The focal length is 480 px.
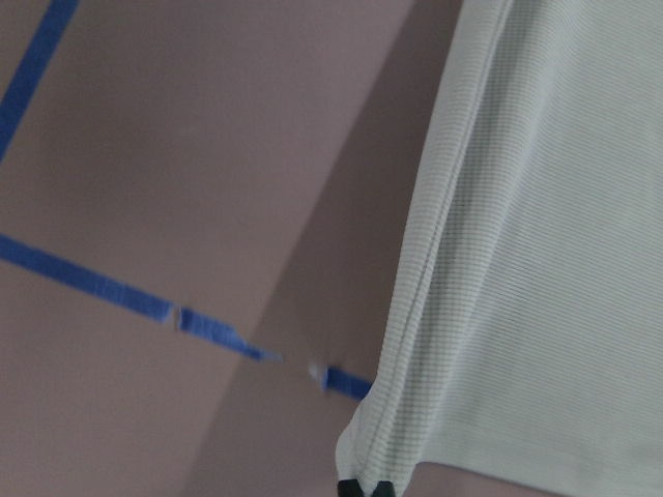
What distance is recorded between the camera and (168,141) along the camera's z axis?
207 mm

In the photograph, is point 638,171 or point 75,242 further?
point 638,171

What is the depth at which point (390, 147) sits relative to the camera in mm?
219

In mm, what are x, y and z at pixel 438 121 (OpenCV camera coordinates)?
(41, -50, 186)

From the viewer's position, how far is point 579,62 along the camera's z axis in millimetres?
230

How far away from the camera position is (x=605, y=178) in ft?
0.764

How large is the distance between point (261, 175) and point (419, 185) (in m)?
0.071

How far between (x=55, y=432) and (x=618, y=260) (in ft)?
0.884

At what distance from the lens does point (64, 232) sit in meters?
0.202

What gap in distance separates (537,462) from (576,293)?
0.272 feet

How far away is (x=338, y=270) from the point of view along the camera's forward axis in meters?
0.218

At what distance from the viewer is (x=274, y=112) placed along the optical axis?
0.211 meters

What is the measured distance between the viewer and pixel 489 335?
0.222 meters

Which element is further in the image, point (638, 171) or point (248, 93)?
point (638, 171)

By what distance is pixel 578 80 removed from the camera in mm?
230

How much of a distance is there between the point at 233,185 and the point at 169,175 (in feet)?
0.090

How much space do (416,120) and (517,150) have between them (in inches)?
1.93

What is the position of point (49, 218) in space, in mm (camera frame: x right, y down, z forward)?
(-118, -14, 201)

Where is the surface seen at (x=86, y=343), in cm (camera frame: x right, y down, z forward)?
(-10.5, 3.9, 20.5)

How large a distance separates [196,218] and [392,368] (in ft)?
0.344

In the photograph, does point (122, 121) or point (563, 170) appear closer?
point (122, 121)
